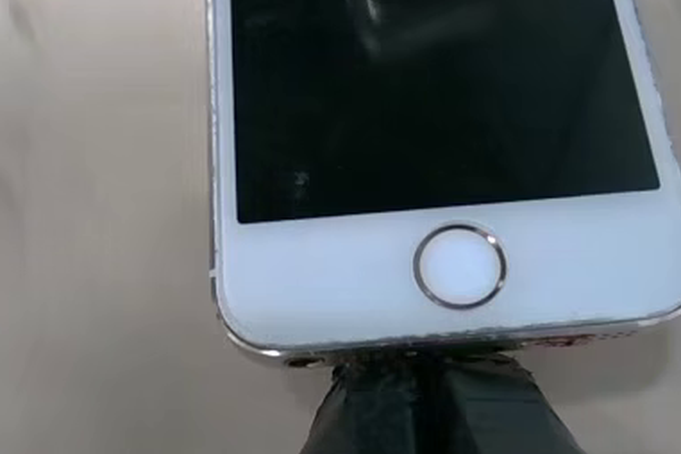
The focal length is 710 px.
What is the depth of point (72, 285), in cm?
10.1
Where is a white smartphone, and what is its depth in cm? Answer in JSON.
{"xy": [445, 167], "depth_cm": 8.7}
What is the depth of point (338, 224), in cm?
8.6
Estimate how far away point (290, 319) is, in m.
0.08
